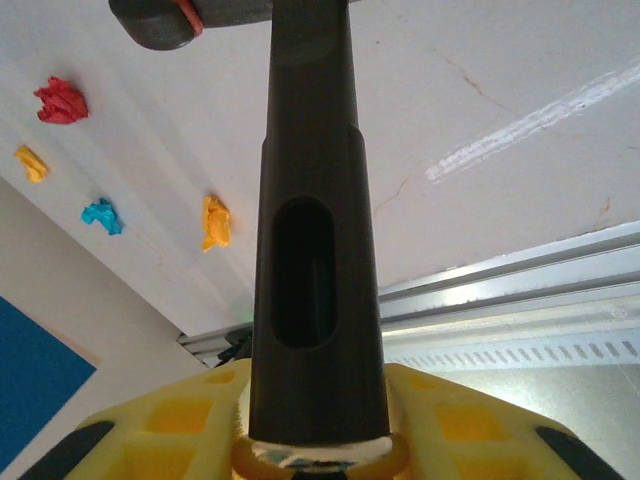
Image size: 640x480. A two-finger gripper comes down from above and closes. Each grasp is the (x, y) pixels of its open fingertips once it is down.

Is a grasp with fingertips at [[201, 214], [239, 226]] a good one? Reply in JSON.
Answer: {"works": true}

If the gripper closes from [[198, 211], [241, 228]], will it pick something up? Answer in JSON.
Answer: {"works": true}

